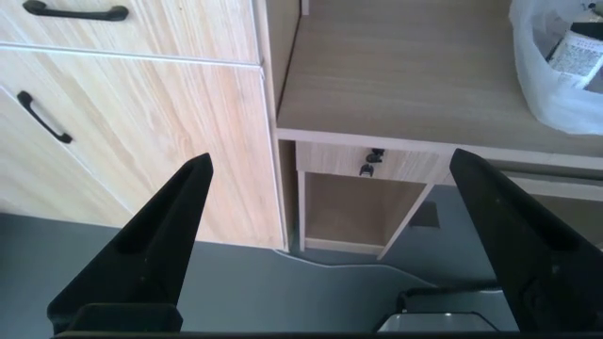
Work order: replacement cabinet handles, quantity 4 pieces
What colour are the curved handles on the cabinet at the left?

The handles are black.

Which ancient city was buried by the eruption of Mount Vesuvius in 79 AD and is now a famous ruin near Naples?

Pompeii

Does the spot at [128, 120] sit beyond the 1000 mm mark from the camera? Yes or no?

no

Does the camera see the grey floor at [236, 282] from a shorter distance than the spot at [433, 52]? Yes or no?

no

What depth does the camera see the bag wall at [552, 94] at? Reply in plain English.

It's 470 mm away.

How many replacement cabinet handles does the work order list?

4 pieces

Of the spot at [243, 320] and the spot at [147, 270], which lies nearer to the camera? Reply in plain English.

That would be the spot at [147, 270].

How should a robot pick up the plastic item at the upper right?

Gently, supporting its contents from below.

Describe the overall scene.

The view looks down over pale wooden furniture, with a cabinet on the left and a desk-like surface on the right. A whitish plastic bag with something inside sits at the upper right, and dark gripper fingers reach in from the lower edge of the picture.

